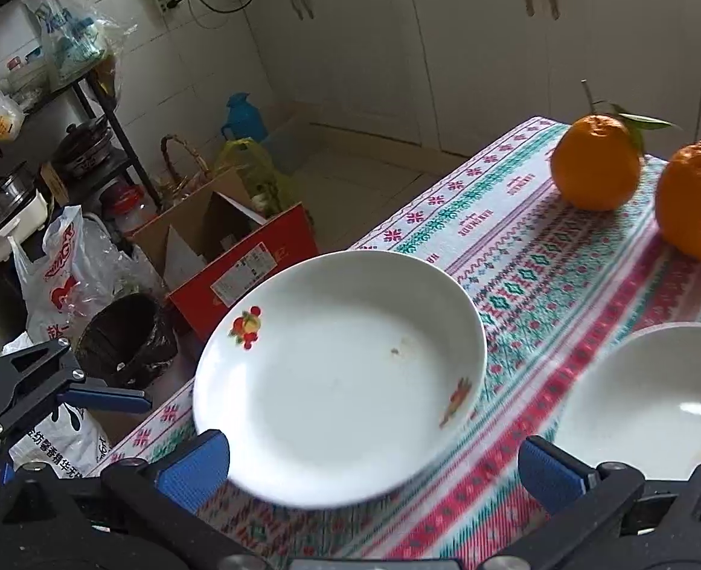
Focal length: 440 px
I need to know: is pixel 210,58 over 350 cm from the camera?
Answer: No
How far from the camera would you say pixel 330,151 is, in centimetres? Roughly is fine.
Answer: 175 cm
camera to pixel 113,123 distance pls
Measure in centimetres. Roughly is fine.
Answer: 114 cm
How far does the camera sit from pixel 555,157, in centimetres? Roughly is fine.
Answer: 33 cm
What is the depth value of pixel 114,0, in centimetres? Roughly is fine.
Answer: 119 cm
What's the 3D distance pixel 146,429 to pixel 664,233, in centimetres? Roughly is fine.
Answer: 42 cm
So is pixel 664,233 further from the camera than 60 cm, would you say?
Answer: No
